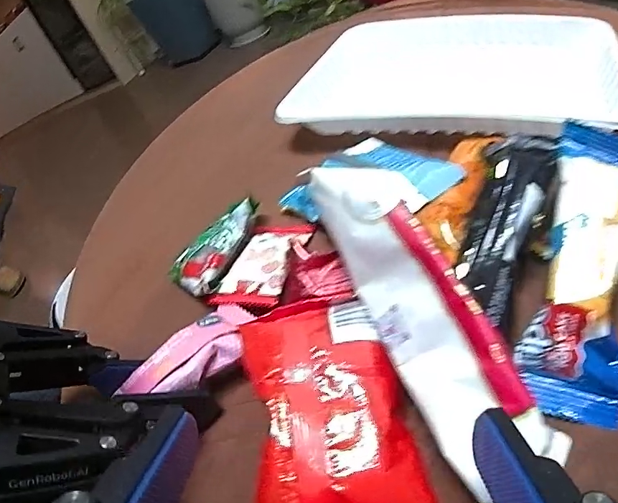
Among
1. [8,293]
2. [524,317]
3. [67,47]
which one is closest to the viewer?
[524,317]

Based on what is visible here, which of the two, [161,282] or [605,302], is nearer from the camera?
[605,302]

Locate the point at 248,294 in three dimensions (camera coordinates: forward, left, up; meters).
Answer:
(0.256, 0.036, -0.025)

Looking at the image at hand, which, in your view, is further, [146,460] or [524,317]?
[524,317]

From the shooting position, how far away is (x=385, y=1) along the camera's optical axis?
2074mm

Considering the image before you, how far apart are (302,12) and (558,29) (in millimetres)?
2190

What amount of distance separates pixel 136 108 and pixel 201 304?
2.53m

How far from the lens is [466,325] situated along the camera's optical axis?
6.20 inches

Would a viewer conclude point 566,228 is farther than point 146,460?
Yes

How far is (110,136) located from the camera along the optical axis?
2.29m

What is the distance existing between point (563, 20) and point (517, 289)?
0.34m

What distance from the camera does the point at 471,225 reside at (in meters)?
0.21

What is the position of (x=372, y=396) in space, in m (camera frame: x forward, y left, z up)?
(0.180, -0.027, -0.062)

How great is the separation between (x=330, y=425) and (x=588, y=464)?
114mm

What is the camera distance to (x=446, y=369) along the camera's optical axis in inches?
6.31

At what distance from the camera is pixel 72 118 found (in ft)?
9.84

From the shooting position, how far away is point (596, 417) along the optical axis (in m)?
0.15

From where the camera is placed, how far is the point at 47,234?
5.914 ft

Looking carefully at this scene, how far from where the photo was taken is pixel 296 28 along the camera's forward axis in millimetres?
2239

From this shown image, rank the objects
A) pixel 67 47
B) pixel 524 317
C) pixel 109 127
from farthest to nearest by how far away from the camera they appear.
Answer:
pixel 67 47, pixel 109 127, pixel 524 317

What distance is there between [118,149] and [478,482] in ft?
7.54

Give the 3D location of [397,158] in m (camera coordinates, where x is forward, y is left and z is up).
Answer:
(0.275, -0.056, 0.061)

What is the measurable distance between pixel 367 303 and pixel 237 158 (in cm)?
23.7
